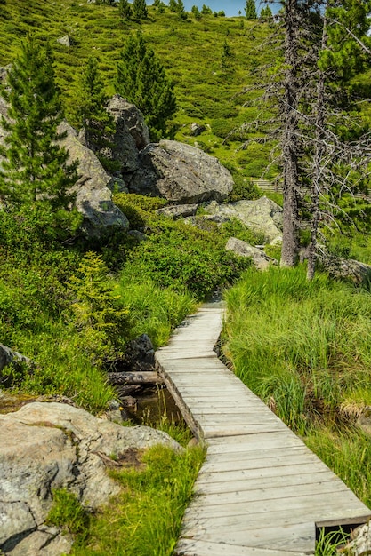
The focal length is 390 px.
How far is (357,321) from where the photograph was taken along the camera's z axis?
757 cm

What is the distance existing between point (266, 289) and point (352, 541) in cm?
645

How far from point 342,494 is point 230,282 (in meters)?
9.68

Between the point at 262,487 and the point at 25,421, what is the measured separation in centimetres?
233

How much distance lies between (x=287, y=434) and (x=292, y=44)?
37.9 ft

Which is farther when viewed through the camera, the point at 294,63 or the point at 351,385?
the point at 294,63

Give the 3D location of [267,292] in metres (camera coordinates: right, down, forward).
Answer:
(1.93, 0.35, 9.19)

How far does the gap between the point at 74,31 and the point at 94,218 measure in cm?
6659

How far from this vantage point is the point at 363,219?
12.5 meters

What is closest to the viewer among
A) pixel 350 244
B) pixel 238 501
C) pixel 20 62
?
pixel 238 501

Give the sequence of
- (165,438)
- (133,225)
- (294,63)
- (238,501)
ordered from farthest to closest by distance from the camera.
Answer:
(133,225), (294,63), (165,438), (238,501)

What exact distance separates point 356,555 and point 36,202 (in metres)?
9.44

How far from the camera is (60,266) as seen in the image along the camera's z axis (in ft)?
31.4

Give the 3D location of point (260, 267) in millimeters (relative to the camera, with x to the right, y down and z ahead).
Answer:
(2762, -378, 14383)

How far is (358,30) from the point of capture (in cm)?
1045

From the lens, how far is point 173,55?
6372 cm

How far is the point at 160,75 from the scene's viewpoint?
27.5 metres

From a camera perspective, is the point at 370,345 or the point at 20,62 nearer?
the point at 370,345

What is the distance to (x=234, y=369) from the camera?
7.02m

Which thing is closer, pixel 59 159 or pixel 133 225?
pixel 59 159

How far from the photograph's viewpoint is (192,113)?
4738 centimetres

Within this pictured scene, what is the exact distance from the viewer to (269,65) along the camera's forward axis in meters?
12.4

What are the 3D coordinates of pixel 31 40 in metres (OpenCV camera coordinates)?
(-3.89, -6.01, 9.84)
